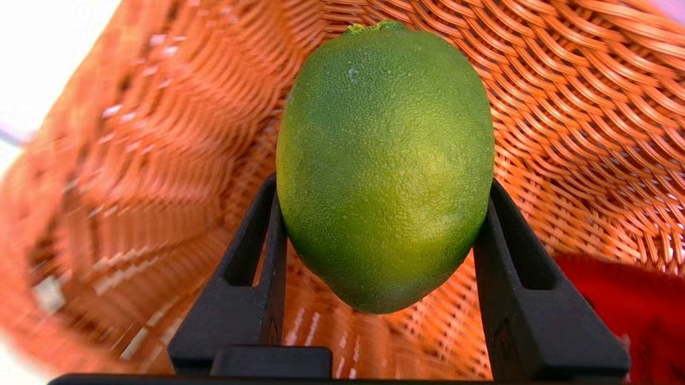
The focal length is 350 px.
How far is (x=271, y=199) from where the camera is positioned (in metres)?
0.12

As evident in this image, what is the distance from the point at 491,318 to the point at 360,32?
8.6cm

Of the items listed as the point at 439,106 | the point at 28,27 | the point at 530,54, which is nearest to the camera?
the point at 439,106

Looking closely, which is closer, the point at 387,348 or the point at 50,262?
the point at 50,262

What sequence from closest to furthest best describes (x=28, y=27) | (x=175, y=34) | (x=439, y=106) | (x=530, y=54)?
(x=439, y=106), (x=175, y=34), (x=530, y=54), (x=28, y=27)

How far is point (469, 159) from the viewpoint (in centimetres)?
8.8

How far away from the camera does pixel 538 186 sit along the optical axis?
19.7cm

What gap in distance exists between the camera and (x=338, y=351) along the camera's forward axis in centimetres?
15.1

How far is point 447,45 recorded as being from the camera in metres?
0.09

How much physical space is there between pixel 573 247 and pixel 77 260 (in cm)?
23.1

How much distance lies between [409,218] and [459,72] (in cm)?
4.1

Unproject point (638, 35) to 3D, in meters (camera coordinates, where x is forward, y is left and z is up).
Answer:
(0.120, -0.103, 0.056)

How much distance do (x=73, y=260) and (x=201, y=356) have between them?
0.06 m

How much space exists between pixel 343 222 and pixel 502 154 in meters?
0.14

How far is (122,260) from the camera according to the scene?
118 mm

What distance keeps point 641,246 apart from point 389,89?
0.20 meters

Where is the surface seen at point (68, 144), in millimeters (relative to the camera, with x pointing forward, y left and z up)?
(94, 76, 14)

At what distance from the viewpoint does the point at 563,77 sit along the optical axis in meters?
0.15

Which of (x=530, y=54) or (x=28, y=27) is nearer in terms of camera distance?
(x=530, y=54)

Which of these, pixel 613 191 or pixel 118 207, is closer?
pixel 118 207

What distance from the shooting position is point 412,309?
186mm

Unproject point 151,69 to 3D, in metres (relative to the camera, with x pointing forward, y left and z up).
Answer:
(0.105, 0.059, 0.038)

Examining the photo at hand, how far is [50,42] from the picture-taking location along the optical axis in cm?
17.1
